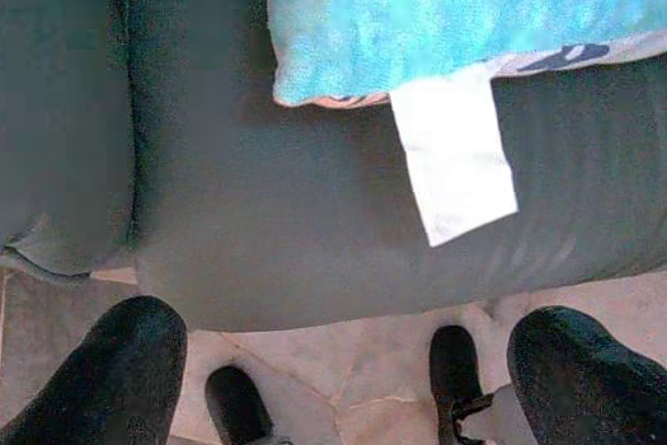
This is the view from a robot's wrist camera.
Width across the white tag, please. around 4.1 cm
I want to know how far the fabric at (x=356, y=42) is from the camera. around 18.4 cm
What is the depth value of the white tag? around 21.7 cm
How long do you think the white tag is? around 6.3 cm
